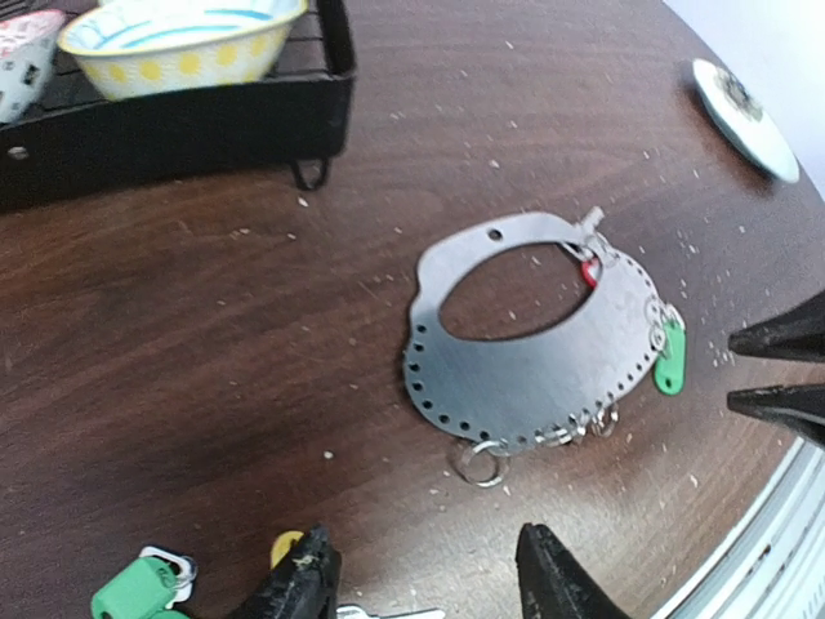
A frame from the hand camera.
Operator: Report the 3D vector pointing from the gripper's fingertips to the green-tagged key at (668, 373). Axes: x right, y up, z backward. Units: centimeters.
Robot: (14.9, 2.1, -14.4)
